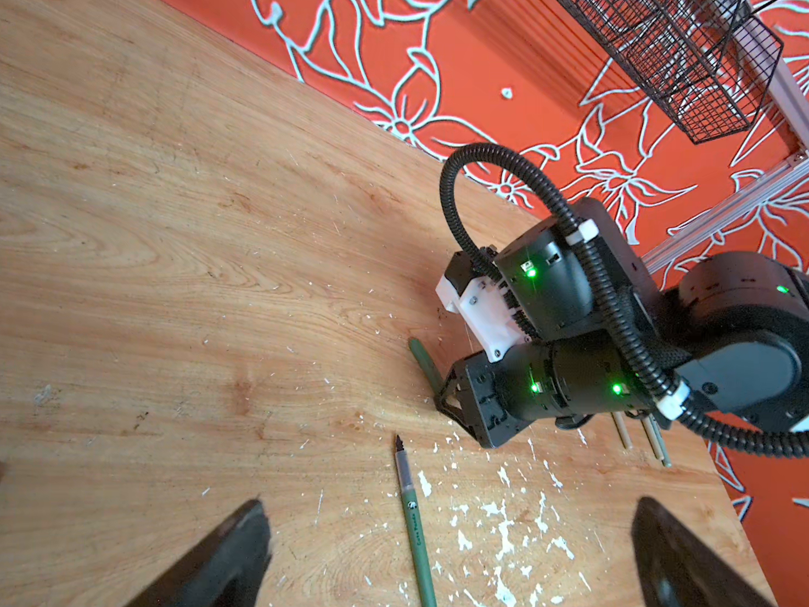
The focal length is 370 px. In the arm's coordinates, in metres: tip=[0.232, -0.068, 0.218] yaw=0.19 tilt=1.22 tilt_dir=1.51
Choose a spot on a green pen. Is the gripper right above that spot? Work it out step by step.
Green pen: at (413, 520)
Spot straight below the gripper: (254, 584)
Error right in the picture ~ 0.106 m
Error up in the picture ~ 0.043 m
Picture right, in the arm's axes = (cos(yaw), sin(yaw)) = (cos(0.19), sin(0.19)) = (0.982, 0.189)
Picture up, in the arm's axes = (-sin(yaw), cos(yaw)) = (-0.189, 0.982)
Move = error right * picture right + error up * picture up = 0.106 * (0.982, 0.189) + 0.043 * (-0.189, 0.982) = (0.096, 0.062) m
Goal = tip + move = (0.232, -0.068) + (0.096, 0.062) = (0.328, -0.006) m
Length of the move = sqrt(0.096**2 + 0.062**2) = 0.114 m
Lined up (within 0.02 m)? 0.114 >= 0.02, so no
